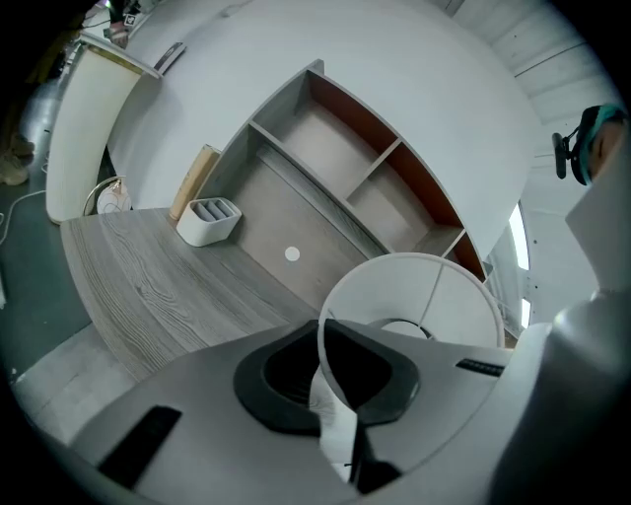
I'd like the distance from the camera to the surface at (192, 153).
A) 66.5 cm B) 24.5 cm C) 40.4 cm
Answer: C
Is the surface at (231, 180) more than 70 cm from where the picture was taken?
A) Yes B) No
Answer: B
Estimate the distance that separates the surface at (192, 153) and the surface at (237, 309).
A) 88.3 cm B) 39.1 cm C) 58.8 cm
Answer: C
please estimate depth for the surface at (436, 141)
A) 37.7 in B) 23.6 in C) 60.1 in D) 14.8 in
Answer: D
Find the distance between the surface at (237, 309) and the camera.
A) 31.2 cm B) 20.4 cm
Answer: A
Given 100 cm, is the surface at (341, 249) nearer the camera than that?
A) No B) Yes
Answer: B
